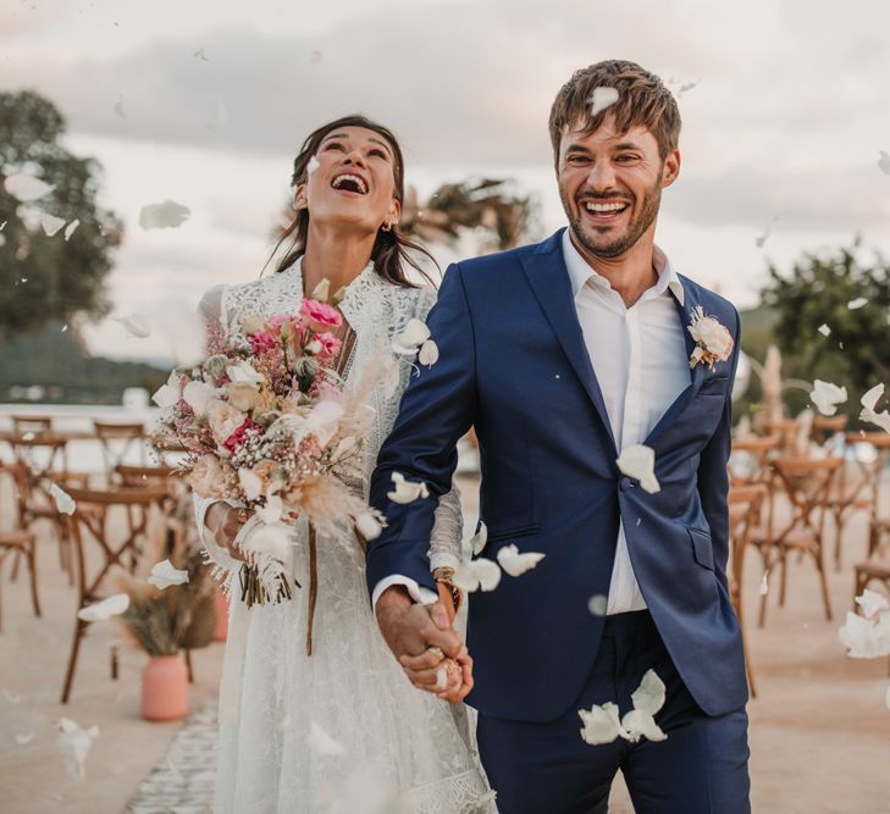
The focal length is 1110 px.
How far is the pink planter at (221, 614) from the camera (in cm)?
647.7
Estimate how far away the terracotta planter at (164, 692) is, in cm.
512.5
